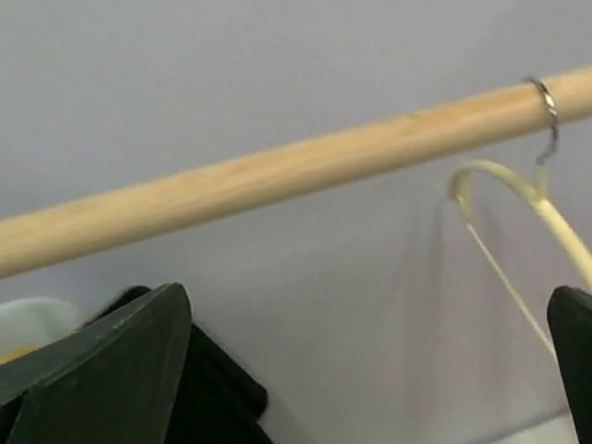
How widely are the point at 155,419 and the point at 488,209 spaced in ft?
1.87

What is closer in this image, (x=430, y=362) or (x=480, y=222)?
(x=480, y=222)

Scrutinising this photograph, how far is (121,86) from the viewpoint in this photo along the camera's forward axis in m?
0.53

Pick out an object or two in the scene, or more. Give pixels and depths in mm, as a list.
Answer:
- wooden rod (267,176): 329 mm

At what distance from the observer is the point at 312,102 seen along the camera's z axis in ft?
1.85

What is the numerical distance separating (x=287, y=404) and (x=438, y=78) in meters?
0.40

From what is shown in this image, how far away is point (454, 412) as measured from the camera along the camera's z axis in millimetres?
776

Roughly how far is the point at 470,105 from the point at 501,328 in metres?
0.46

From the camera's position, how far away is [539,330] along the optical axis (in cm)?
74.0

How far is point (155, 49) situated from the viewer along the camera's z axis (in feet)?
1.71

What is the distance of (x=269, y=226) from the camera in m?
0.61

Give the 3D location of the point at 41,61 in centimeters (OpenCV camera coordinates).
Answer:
(-19.5, -12.4, 51.3)

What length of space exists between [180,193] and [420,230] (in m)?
0.37

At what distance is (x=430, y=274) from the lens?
67.1 cm

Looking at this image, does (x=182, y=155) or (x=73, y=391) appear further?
(x=182, y=155)

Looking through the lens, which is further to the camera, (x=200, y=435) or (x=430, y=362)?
(x=430, y=362)

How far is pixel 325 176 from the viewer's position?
33.4cm

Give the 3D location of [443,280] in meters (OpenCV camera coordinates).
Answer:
(0.163, 0.065, 0.678)
